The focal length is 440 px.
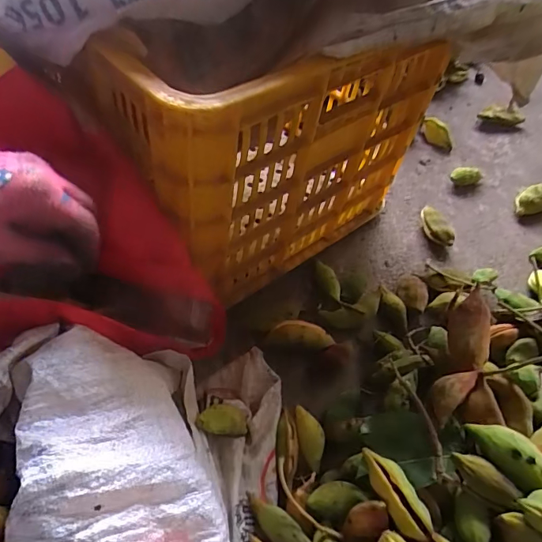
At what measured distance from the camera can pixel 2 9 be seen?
35.0cm

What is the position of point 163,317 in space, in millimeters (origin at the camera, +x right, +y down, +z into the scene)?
(-113, 49, 455)

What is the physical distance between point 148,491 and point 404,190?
2.057 feet

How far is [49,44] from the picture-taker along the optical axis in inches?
14.08

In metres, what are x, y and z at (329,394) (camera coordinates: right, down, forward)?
(0.067, 0.145, 0.510)

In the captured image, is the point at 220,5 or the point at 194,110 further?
the point at 220,5

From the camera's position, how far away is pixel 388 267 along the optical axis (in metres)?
0.659

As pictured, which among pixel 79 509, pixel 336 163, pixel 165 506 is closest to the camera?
pixel 79 509

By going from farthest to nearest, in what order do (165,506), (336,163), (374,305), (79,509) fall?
(374,305)
(336,163)
(165,506)
(79,509)

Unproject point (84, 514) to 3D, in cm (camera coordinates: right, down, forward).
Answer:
(-12.4, 16.1, 28.0)

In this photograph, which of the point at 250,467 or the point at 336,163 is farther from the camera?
the point at 336,163

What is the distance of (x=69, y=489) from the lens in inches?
10.87

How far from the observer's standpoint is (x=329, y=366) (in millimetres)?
525

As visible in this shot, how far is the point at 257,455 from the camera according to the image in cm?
44.1

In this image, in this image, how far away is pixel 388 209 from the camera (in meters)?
0.720

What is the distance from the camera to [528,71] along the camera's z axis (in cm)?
55.3

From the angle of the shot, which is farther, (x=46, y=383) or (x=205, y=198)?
(x=205, y=198)

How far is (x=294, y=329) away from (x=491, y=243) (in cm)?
37.6

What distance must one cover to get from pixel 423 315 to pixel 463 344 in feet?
0.495

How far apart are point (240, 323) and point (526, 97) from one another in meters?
0.462

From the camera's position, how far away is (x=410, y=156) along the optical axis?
0.805 metres

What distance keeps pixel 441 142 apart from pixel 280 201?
507mm

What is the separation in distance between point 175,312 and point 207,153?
0.575 ft
